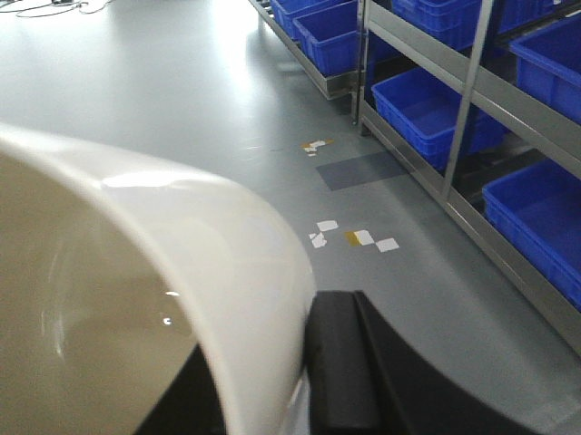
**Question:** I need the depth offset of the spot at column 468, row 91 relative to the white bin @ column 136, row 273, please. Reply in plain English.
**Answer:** Looks like 102.1 centimetres.

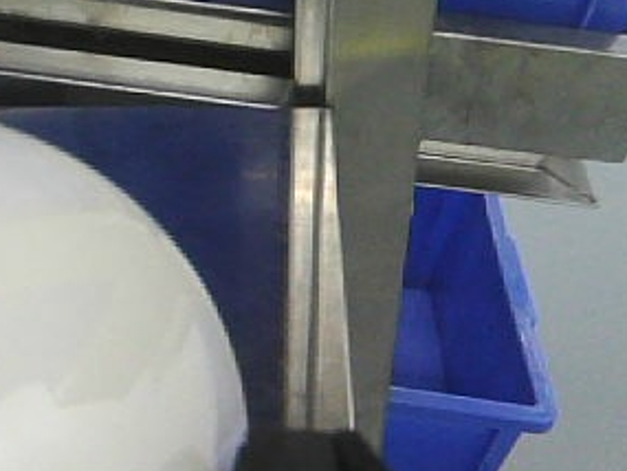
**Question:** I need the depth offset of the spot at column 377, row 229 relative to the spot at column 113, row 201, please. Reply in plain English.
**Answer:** Looks like 44.1 centimetres.

